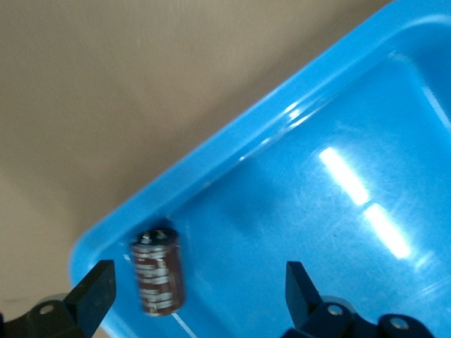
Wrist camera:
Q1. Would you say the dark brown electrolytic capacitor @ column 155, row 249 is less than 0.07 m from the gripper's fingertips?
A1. yes

